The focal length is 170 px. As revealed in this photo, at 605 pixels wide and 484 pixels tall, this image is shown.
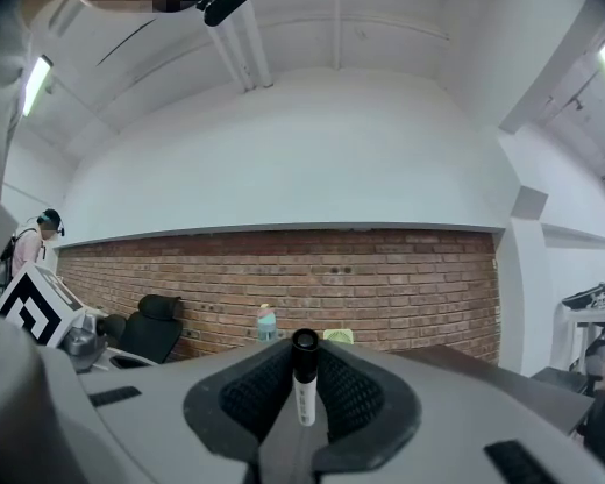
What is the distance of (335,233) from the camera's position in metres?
0.993

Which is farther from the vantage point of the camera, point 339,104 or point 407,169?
point 339,104

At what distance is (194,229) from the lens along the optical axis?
98.9 cm

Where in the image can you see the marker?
(305, 388)

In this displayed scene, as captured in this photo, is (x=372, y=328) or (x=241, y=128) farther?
(x=241, y=128)

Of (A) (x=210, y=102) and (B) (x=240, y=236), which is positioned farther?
(A) (x=210, y=102)

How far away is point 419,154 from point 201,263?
155.6 cm

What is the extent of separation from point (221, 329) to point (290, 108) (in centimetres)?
158.2

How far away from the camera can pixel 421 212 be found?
82.8 cm

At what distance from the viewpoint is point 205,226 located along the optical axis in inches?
37.74

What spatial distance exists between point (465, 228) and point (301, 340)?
120.4 centimetres

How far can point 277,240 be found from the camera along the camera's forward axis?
102.4 centimetres

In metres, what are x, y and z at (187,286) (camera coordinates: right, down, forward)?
(-0.754, 0.283, 1.017)

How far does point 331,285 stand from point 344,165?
681mm

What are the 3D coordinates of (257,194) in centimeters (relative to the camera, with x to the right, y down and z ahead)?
(-25.2, -26.7, 96.8)

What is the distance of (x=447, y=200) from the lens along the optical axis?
82.7 cm

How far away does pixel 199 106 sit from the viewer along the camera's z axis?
137.1 cm

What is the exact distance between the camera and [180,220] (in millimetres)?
997
